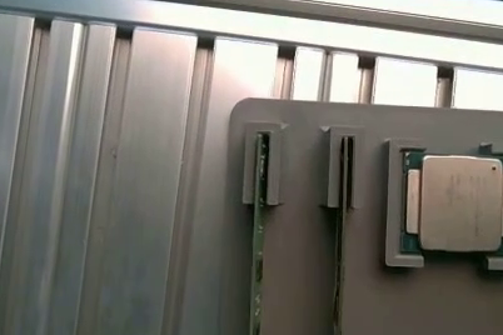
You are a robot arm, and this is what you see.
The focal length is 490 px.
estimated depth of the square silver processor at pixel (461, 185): 22.1 cm
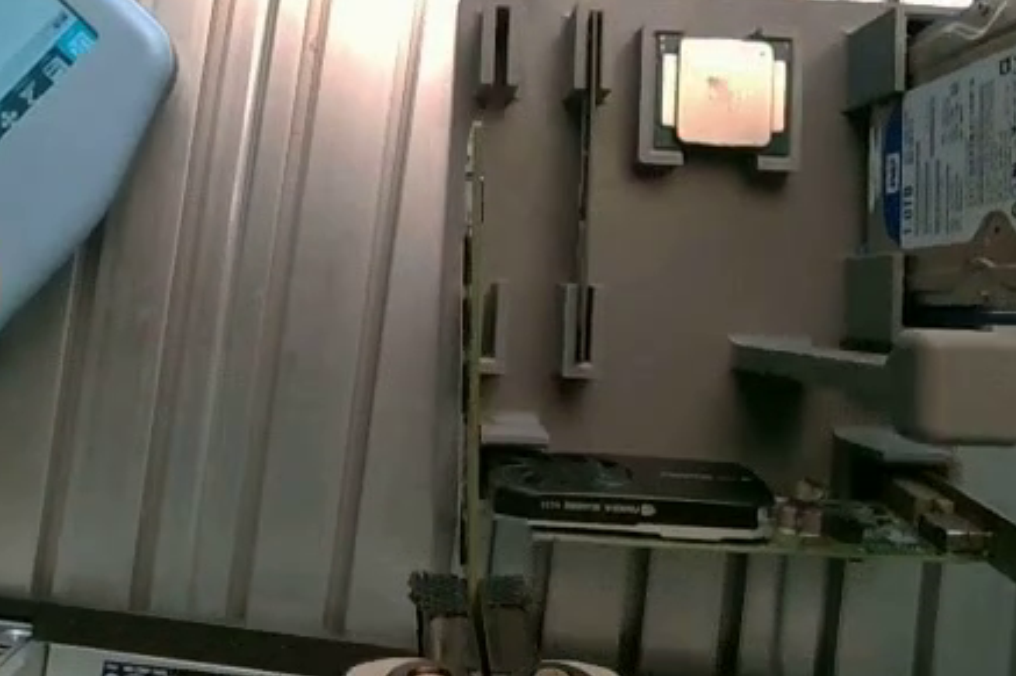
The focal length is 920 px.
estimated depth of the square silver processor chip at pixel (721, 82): 35.9 cm
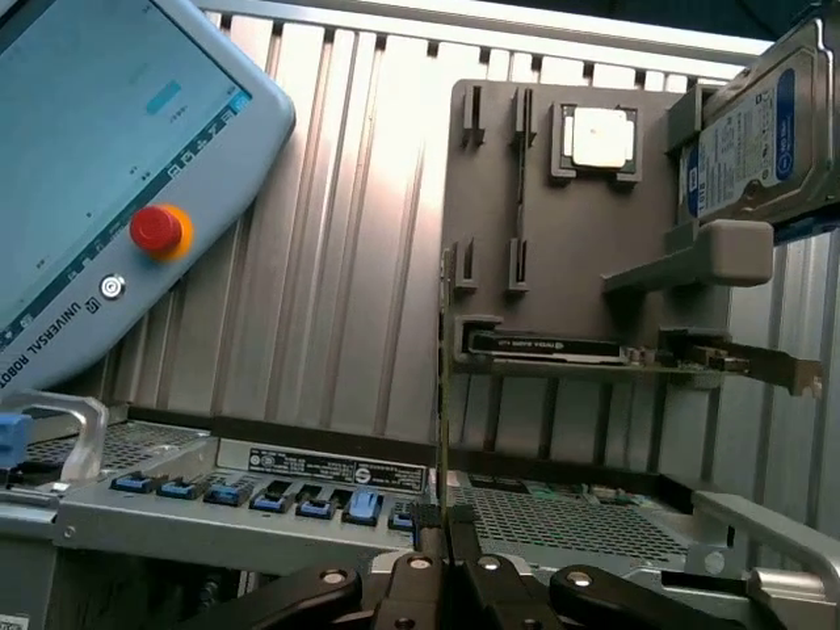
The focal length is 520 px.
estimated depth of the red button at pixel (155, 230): 32.1 cm
